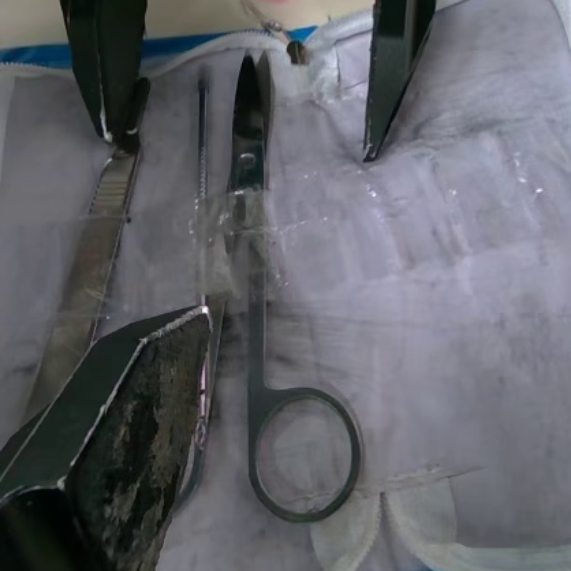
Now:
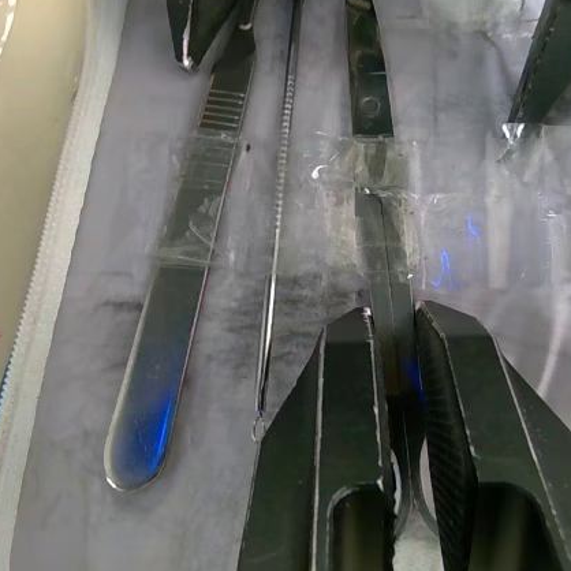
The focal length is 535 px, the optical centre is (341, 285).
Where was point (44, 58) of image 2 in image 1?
out of view
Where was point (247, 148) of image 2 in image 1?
[129, 220]
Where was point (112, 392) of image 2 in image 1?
hidden
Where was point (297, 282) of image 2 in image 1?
hidden
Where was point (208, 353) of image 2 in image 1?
hidden
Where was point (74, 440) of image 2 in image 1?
out of view
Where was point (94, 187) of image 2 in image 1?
out of view
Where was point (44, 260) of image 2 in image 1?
out of view
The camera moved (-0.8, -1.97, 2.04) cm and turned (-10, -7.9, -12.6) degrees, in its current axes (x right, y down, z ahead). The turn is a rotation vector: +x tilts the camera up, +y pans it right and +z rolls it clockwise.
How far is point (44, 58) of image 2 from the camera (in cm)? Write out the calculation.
Match in image 1: out of view, so can't triangulate
Depth ≈ 11.9 cm
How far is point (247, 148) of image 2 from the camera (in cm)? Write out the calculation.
Match in image 1: (129, 220)
Lens distortion: small
With the camera's turn undone = (129, 220) rotated by (10, 7.9, 12.6) degrees = (232, 90)
Parallax in y = 90 − 148 = -58 px
Pixels from centre = 90 − 285 = -195 px
Depth = (focal length × move down − pixels from centre × move ahead) ÷ parallax = (535 × (-1.97) − (-195) × 2.04) ÷ (-58) = (-1053.95 − (-397.8)) ÷ (-58) = -656.15 ÷ (-58) = 11.3 cm
